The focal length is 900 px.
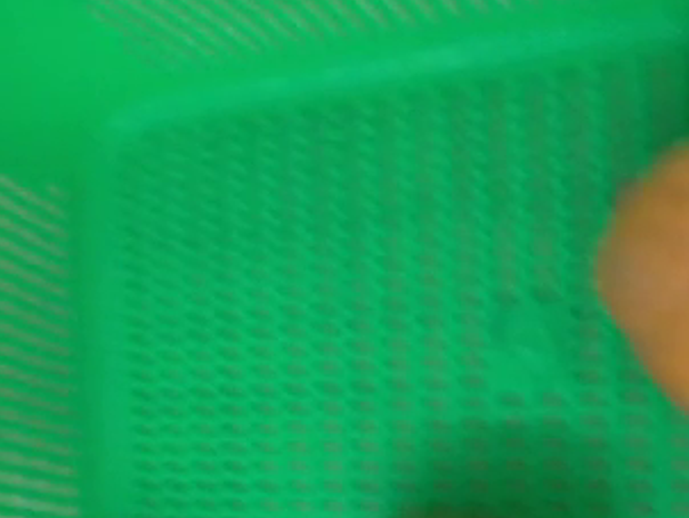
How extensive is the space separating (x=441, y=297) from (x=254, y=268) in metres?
0.065

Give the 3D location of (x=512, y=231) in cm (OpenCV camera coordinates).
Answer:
(5.2, -0.8, 29.5)

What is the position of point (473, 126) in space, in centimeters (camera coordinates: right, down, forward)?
(4.0, -4.2, 30.1)

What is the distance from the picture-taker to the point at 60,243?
1.036 ft

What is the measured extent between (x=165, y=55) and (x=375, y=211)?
87mm

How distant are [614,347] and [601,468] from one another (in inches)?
1.45

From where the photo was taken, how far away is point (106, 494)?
0.315 m

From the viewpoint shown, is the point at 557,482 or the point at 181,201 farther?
the point at 181,201

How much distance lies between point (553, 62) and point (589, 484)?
5.14 inches

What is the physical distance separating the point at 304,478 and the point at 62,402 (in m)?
0.090

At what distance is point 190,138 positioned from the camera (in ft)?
1.067

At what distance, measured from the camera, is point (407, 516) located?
29.4 centimetres

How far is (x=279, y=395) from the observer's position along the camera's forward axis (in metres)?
0.308

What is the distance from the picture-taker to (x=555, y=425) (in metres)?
0.286

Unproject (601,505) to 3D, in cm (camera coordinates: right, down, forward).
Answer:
(7.7, 7.5, 28.1)

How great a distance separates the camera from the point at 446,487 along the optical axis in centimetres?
29.2

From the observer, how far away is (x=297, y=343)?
0.308 metres

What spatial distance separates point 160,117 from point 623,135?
155 mm

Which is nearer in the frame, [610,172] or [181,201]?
[610,172]

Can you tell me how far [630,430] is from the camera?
0.281m
